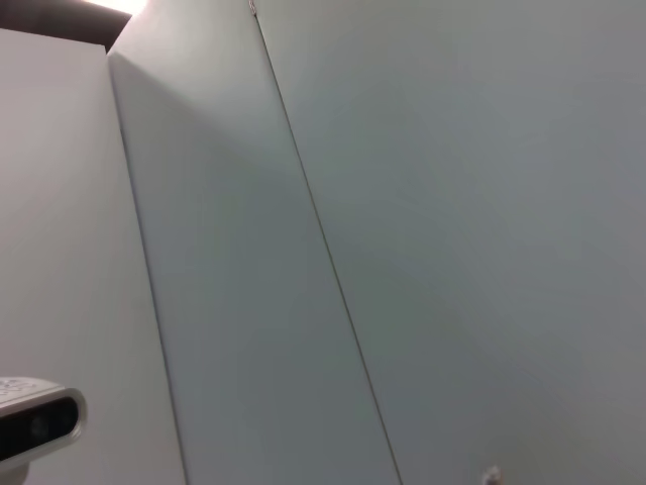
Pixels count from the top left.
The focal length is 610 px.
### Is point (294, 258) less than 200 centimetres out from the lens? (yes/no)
yes

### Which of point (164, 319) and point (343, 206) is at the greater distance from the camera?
point (164, 319)

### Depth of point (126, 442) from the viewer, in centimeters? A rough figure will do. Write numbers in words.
eighty-four centimetres

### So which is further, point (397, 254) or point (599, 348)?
point (397, 254)

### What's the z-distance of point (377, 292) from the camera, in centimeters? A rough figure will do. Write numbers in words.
sixty-three centimetres

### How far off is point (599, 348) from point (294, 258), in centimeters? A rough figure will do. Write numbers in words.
thirty-six centimetres

